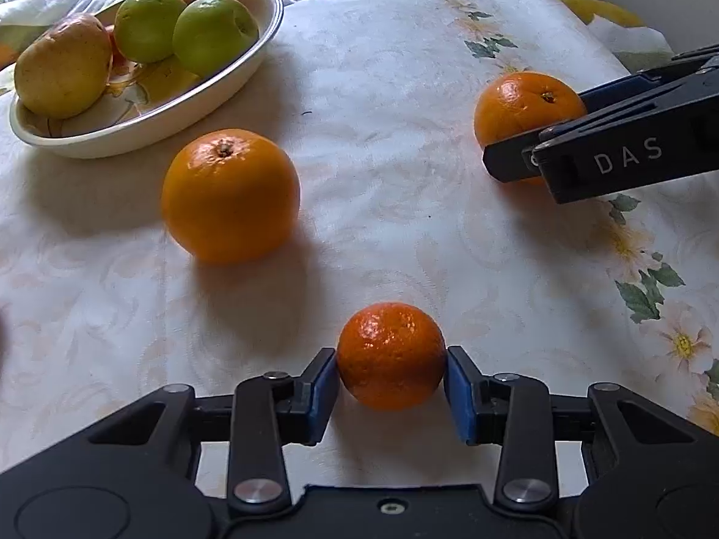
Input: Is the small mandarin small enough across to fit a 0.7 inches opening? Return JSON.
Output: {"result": false}
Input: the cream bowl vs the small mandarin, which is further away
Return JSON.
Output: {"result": "cream bowl"}
